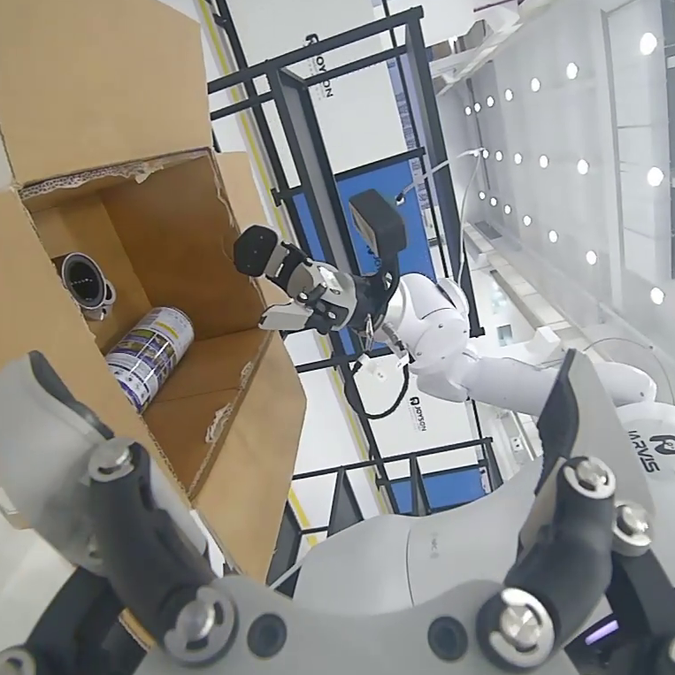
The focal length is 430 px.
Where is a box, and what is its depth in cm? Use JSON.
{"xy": [90, 75], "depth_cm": 25.3}
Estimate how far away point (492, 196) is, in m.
6.47
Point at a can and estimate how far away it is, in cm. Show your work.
Pixel: (149, 350)
Endpoints: (126, 335), (172, 371)
Apparent span = sqrt((172 - 126)^2 + (371 - 335)^2) = 58 px
True span ≈ 6.0 cm
Depth = focal length * true span / apparent span = 430 * 6.0 / 58 = 44.5 cm
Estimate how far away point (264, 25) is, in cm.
278.9
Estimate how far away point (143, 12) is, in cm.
30.4
